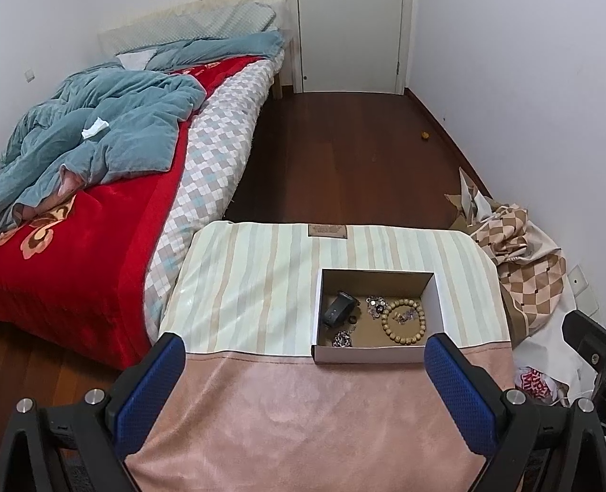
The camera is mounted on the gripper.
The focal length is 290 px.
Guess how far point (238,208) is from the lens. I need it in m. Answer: Roughly 1.299 m.
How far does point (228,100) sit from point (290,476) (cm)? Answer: They're about 111.9 cm apart.
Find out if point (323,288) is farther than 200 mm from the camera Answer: yes
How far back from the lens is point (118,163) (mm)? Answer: Depth: 632 mm.
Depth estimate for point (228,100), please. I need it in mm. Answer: Around 973 mm.
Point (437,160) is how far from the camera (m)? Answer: Depth: 1.527 m.
